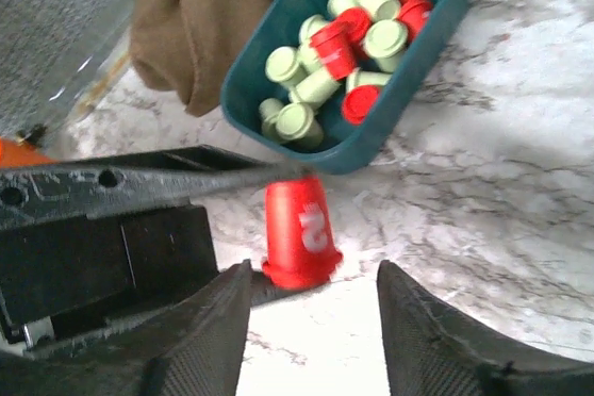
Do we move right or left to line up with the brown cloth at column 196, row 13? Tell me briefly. Measured against the claw, the brown cloth lies left.
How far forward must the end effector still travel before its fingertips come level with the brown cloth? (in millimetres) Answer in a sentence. The gripper's remaining advance to be level with the brown cloth is 345 millimetres.
